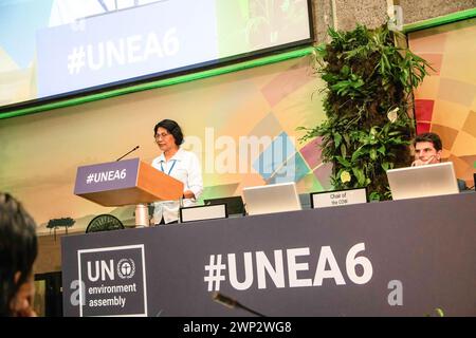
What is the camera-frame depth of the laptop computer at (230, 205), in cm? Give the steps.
Edges: (204, 204), (242, 200)
True size across the view ≈ 21.7 cm
Size in the image = √((242 − 204)² + (204 − 200)²) = 38 px
Focal length ≈ 700 px
Depth = focal length × true size / size in the image = 700 × 21.7 / 38 = 399.7 cm
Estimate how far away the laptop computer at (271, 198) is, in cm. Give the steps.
Edges: (243, 201), (298, 195)
True size across the view ≈ 26.6 cm
Size in the image = √((298 − 243)² + (201 − 195)²) = 55 px
Depth = focal length × true size / size in the image = 700 × 26.6 / 55 = 338.5 cm
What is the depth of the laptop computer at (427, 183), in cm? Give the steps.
Edges: (389, 186), (456, 177)
True size across the view ≈ 29.0 cm
Size in the image = √((456 − 389)² + (186 − 177)²) = 68 px
Depth = focal length × true size / size in the image = 700 × 29.0 / 68 = 298.5 cm
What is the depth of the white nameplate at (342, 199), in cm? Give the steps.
Edges: (310, 200), (366, 195)
True size across the view ≈ 26.5 cm
Size in the image = √((366 − 310)² + (200 − 195)²) = 56 px
Depth = focal length × true size / size in the image = 700 × 26.5 / 56 = 331.2 cm
